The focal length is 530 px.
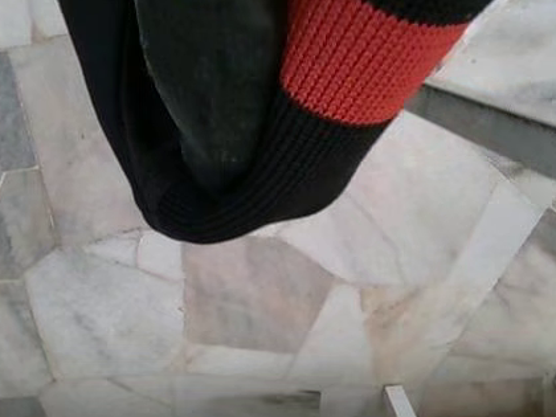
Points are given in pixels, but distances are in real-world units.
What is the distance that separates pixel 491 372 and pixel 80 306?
33.10 inches

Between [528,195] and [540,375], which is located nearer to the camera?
[528,195]

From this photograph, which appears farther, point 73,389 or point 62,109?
point 73,389

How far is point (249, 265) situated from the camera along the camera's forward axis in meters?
0.90

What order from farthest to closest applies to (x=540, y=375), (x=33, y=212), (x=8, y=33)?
(x=540, y=375), (x=33, y=212), (x=8, y=33)

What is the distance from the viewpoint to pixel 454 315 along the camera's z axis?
1.03 meters

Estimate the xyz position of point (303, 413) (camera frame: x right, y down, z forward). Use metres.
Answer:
(0.053, 0.425, 1.096)

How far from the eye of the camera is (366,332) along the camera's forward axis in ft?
3.33

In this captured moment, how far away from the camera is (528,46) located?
78.8cm

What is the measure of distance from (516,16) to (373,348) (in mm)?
616

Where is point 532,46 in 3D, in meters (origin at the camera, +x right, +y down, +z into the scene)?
(0.357, -0.227, 0.789)

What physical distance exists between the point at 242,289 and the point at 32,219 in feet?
1.19

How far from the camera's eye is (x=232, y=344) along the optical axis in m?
0.97

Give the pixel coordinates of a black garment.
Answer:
(209,146)

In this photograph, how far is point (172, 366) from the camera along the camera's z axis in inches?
38.35

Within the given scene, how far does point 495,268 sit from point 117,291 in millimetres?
676

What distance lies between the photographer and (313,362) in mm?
1028

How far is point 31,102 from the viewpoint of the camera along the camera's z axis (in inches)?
27.70
